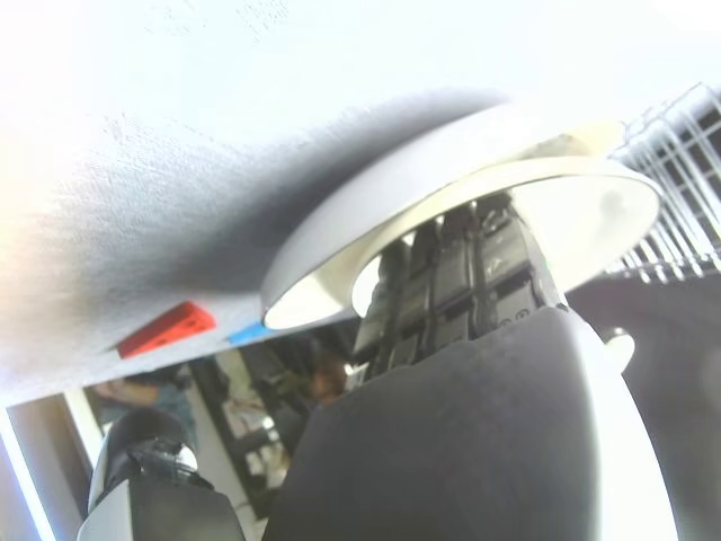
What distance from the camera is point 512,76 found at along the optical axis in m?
0.127

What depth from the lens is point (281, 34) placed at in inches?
2.68

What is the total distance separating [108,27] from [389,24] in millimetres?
52

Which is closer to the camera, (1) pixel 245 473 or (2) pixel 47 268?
(2) pixel 47 268

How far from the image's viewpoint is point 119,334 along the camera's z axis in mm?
180

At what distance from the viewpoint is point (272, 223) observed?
14.5cm

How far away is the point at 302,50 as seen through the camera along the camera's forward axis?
0.074m

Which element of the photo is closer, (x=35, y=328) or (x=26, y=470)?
(x=35, y=328)

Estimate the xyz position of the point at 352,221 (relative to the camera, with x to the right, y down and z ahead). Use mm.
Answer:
(-10, -19, 108)

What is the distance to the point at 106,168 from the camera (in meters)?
0.077

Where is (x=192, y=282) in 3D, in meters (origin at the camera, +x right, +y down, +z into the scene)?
(-0.085, -0.002, 0.163)

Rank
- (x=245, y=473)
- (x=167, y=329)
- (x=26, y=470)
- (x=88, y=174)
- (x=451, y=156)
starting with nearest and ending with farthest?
(x=88, y=174) < (x=451, y=156) < (x=167, y=329) < (x=26, y=470) < (x=245, y=473)

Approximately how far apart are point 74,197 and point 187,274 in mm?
74

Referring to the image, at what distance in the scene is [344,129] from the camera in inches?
4.27

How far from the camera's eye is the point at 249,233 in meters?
0.145

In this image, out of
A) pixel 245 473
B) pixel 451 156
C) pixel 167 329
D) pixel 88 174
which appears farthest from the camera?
pixel 245 473

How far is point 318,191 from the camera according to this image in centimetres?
13.7

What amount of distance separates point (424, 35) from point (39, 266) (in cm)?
11.5

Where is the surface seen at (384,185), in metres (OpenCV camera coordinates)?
(-0.001, -0.030, 0.108)

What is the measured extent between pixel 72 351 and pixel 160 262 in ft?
0.281

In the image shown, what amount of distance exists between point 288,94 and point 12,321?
4.60 inches

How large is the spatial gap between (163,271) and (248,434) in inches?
74.79

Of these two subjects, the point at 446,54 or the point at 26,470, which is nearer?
the point at 446,54
